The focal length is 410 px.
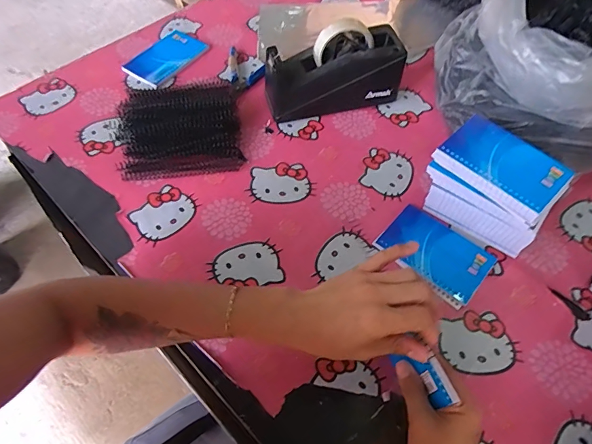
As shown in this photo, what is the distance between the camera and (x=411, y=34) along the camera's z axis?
0.859 m

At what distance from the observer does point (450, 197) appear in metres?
0.512

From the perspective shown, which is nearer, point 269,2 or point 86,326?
point 86,326

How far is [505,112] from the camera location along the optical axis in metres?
0.522

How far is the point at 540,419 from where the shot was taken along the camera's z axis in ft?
1.327

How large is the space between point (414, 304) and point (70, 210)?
1.528 feet

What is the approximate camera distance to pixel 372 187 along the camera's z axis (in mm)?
571

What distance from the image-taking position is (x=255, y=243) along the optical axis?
1.712 ft

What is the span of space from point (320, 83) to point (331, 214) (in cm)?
19.9

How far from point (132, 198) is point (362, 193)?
315mm

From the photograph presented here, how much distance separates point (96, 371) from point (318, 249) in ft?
3.756

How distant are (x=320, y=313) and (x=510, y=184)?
0.263 metres

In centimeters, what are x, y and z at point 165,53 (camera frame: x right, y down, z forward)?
(-23.2, -29.8, 74.3)

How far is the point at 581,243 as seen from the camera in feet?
1.701

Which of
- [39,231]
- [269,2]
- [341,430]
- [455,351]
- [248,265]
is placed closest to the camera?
[341,430]

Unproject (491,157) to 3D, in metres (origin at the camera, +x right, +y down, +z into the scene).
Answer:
(0.225, -0.074, 0.463)

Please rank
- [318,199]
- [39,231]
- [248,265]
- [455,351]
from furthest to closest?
[39,231] > [318,199] > [248,265] > [455,351]

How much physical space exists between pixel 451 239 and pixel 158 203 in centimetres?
39.2

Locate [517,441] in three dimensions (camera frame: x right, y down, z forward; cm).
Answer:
(22.4, 22.1, 39.3)

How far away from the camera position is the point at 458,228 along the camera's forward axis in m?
0.530

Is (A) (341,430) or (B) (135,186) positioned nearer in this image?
(A) (341,430)

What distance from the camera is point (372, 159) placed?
60.1 centimetres

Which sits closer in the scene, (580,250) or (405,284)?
(405,284)
